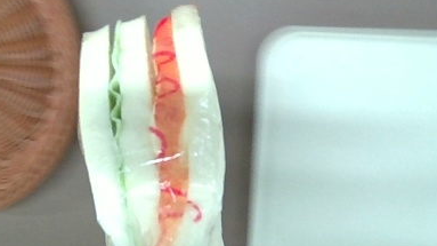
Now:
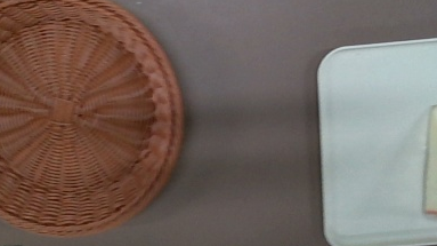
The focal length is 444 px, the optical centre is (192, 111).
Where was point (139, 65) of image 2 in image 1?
[42, 20]
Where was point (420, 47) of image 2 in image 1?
[390, 42]
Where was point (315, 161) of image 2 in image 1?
[247, 166]
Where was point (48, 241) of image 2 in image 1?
out of view
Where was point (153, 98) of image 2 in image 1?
[54, 63]
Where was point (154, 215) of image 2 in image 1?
[47, 206]
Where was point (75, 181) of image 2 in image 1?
out of view
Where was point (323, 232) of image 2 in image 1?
out of view
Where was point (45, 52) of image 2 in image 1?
out of view
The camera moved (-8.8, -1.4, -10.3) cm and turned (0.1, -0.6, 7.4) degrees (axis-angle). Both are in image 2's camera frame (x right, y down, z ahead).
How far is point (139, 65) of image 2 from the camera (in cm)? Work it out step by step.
In image 1: (42, 20)
Lens distortion: small
Without the rotation = (42, 20) rotated by (-0.1, 0.6, -7.4) degrees = (37, 41)
Disparity in x = 37 − 139 = -102 px
Pixels from centre = 37 − 192 = -155 px
Depth = (focal length × move right − pixels from centre × move ahead) / disparity = (444 × (-8.8) − (-155) × (-10.3)) / (-102) = (-3907.2 − 1596.5) / (-102) = -5503.7 / (-102) = 54.0 cm
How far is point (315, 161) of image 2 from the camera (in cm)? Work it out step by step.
In image 1: (247, 166)
Lens distortion: small
Without the rotation = (247, 166) rotated by (-0.1, 0.6, -7.4) degrees = (258, 159)
Disparity in x = 258 − 315 = -57 px
Pixels from centre = 258 − 192 = 66 px
Depth = (focal length × move right − pixels from centre × move ahead) / disparity = (444 × (-8.8) − 66 × (-10.3)) / (-57) = (-3907.2 − (-679.8)) / (-57) = -3227.4 / (-57) = 56.6 cm
